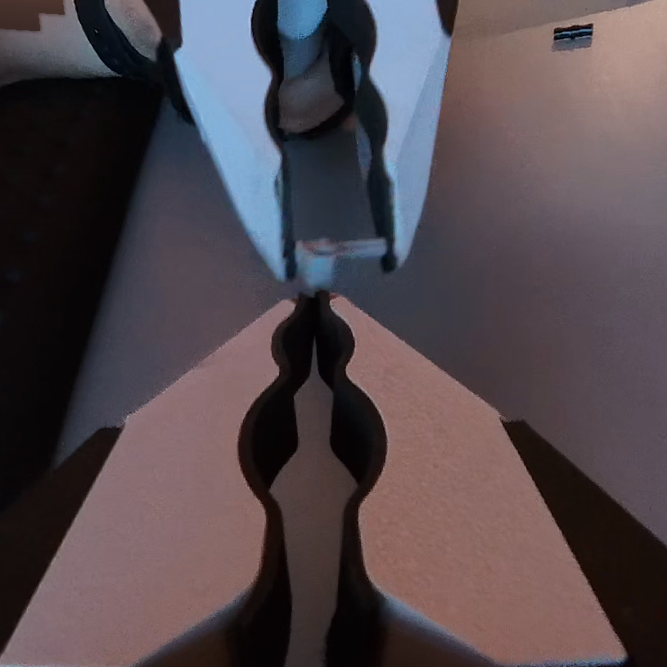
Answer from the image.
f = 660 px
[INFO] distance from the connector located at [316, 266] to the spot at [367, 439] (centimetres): 6.7
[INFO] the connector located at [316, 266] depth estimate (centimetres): 15.6
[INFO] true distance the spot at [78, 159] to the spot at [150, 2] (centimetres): 13.1
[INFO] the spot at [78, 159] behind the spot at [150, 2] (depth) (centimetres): 11.4
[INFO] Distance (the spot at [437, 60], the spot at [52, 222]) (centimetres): 16.5
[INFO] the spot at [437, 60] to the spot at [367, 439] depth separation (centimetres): 7.6
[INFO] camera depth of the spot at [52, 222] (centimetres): 26.1
